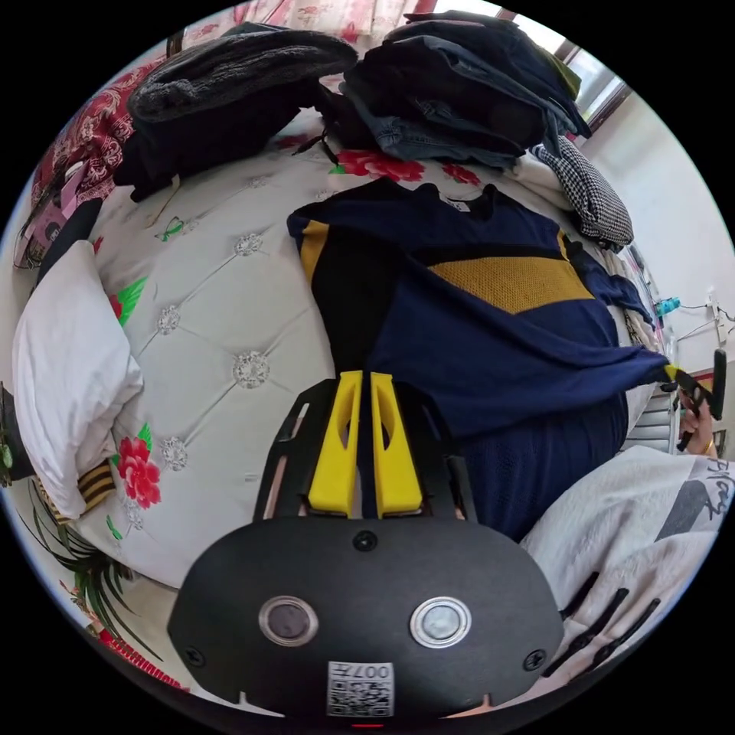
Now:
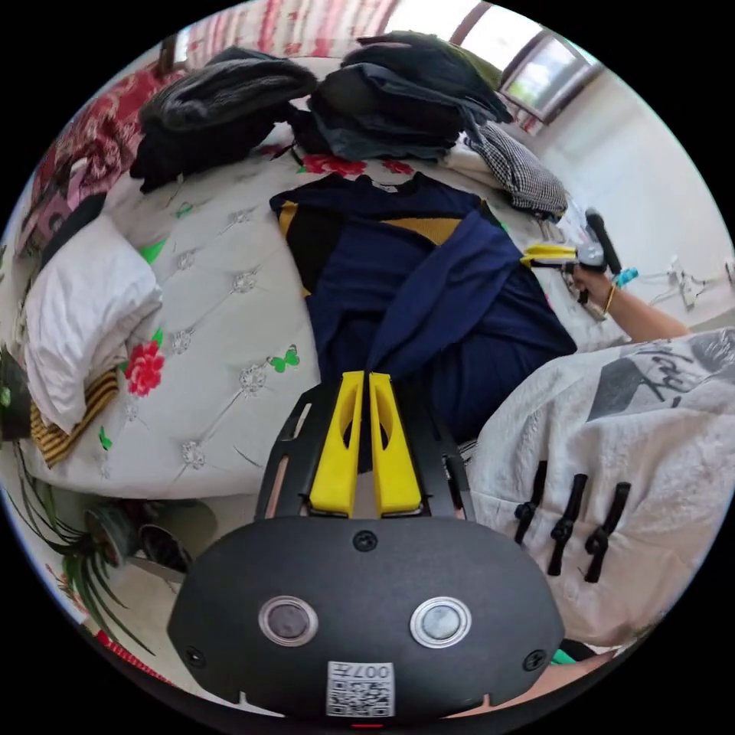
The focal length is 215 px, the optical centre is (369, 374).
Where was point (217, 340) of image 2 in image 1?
[220, 461]
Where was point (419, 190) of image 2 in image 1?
[494, 211]
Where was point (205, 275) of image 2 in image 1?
[194, 346]
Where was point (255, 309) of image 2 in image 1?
[270, 420]
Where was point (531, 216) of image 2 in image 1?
[596, 244]
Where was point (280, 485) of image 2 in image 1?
on the gripper
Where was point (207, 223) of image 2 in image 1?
[199, 252]
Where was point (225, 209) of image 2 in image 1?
[225, 229]
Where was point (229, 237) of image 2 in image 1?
[227, 280]
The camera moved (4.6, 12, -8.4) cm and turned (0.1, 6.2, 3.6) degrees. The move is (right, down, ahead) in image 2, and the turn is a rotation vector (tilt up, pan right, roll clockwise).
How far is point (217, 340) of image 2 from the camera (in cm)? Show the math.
Match in image 1: (220, 461)
Lens distortion: too large to triangulate
Estimated depth ≈ 21.4 cm
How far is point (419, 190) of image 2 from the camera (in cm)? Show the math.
Match in image 1: (494, 211)
Lens distortion: too large to triangulate
Estimated depth ≈ 34.1 cm
